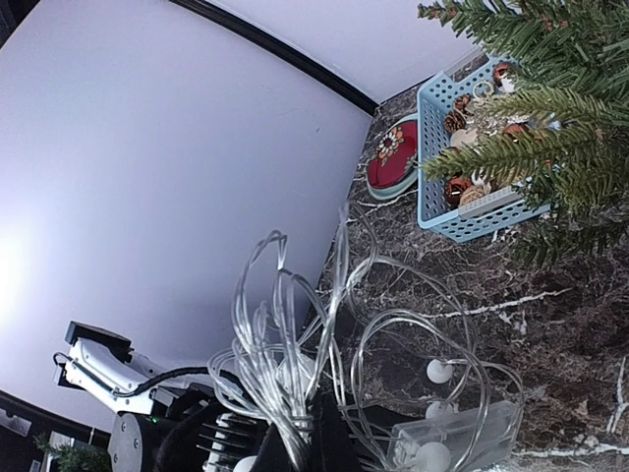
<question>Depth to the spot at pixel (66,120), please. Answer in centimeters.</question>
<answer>The depth is 56.3 centimeters.</answer>
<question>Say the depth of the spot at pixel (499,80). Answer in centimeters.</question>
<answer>Maybe 42.0 centimeters.</answer>
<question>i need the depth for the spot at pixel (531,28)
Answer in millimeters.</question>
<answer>The spot at pixel (531,28) sits about 98 millimeters away.</answer>
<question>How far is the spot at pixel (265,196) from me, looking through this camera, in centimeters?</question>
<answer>About 76.1 centimeters from the camera.</answer>
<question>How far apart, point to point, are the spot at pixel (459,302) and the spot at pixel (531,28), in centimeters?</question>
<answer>36.8 centimeters or so.</answer>
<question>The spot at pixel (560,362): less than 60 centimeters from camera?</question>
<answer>Yes.</answer>
